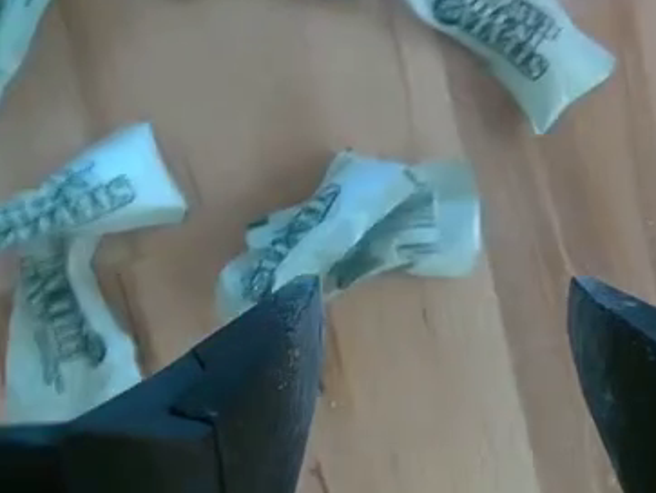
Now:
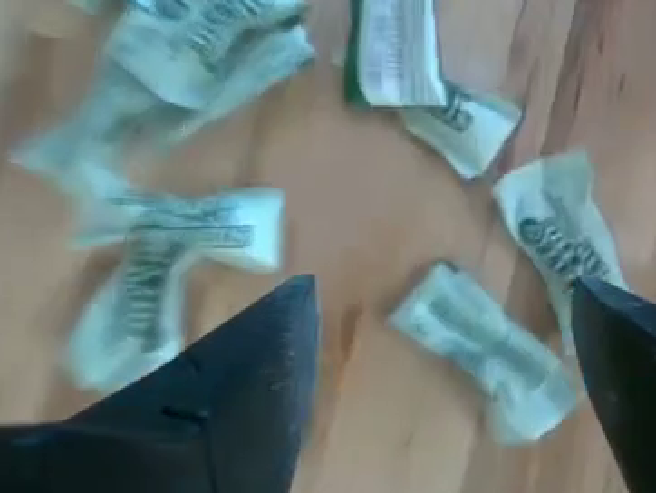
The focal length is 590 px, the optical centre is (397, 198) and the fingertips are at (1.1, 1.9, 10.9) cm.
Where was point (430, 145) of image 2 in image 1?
out of view
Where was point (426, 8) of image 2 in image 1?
out of view
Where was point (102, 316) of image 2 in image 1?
[29, 353]
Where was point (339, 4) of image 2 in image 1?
out of view
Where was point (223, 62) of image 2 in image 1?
out of view
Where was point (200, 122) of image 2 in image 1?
out of view
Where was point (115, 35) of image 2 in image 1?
out of view
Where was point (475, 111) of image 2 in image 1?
out of view
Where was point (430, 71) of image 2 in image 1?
out of view
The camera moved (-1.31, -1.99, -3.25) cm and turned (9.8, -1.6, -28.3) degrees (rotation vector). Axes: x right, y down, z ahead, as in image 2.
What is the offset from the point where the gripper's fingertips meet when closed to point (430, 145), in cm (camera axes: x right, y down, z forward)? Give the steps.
Same point in image 1: out of view, so can't triangulate
Depth ≈ 19.4 cm
Right of the camera = (x − centre x) × depth / focal length = (430 − 397) × 19.4 / 590 = 1.1 cm
Down from the camera = (y − centre y) × depth / focal length = (145 − 198) × 19.4 / 590 = -1.7 cm
From the fingertips = (right, down, depth) − fingertips = (1.1, -1.7, 19.4) − (1.1, 1.9, 10.9) = (0.0, -3.6, 8.5) cm
Between the fingers? no
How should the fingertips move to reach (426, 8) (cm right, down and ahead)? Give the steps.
Same point in image 1: out of view, so can't triangulate
Depth ≈ 18.3 cm
Right of the camera = (x − centre x) × depth / focal length = (426 − 397) × 18.3 / 590 = 0.9 cm
Down from the camera = (y − centre y) × depth / focal length = (8 − 198) × 18.3 / 590 = -5.9 cm
From the fingertips = (right, down, depth) − fingertips = (0.9, -5.9, 18.3) − (1.1, 1.9, 10.9) = (-0.2, -7.8, 7.4) cm
Between the fingers? no
